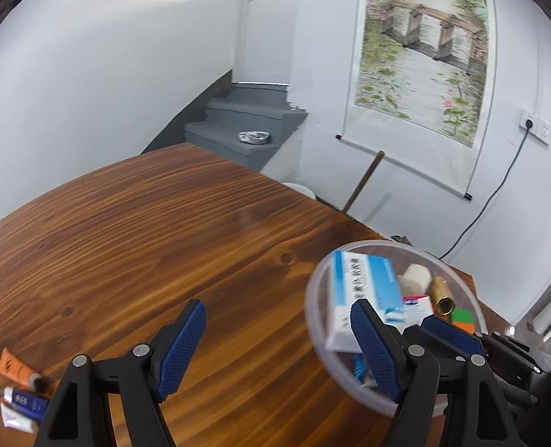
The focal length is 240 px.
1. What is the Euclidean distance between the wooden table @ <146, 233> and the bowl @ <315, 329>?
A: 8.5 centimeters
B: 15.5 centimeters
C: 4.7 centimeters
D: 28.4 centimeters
D
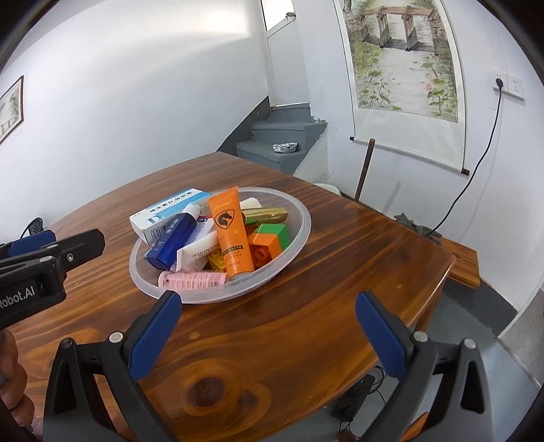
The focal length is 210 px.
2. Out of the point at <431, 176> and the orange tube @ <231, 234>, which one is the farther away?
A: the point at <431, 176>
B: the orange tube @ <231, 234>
A
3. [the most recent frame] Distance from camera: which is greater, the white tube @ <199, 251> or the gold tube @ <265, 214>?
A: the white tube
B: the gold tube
B
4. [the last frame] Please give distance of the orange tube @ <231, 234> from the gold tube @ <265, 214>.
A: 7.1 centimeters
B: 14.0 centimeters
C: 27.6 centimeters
A
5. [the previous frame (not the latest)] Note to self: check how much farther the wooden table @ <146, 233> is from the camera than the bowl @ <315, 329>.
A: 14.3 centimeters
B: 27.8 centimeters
A
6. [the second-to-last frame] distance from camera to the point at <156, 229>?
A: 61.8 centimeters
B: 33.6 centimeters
B
